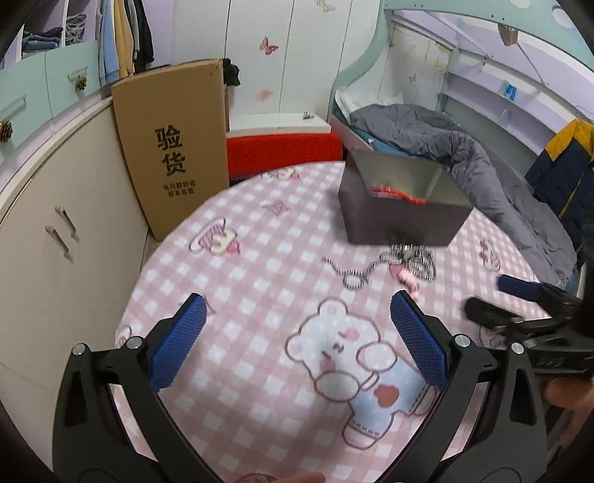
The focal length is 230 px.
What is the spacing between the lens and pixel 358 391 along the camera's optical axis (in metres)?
0.135

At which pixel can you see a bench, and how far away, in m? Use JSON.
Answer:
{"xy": [260, 282], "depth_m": 0.196}

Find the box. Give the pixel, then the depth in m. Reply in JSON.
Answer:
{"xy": [170, 145], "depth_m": 0.760}

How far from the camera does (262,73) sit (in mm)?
1243

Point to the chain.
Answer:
[375, 266]

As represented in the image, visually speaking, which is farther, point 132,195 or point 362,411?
point 132,195

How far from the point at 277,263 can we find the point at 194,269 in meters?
0.079

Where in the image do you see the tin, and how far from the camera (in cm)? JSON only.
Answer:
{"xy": [401, 203], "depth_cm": 19.8}

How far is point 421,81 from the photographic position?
4.949ft

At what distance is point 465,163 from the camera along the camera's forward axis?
2.867 feet

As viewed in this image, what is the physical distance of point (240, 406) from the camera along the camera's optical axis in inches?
4.71

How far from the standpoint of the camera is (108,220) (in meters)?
0.617

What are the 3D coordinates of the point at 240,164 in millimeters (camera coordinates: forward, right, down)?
(1304, -348, -389)

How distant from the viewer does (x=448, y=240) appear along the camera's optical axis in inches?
9.53

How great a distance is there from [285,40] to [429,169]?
143.5 centimetres

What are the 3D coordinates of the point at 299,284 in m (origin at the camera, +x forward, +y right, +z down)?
(0.200, 0.001, 0.049)

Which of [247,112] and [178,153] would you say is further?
[247,112]

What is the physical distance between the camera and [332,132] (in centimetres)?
140.0

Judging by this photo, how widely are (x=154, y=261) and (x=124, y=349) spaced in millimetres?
161

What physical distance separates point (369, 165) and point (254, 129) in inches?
45.08
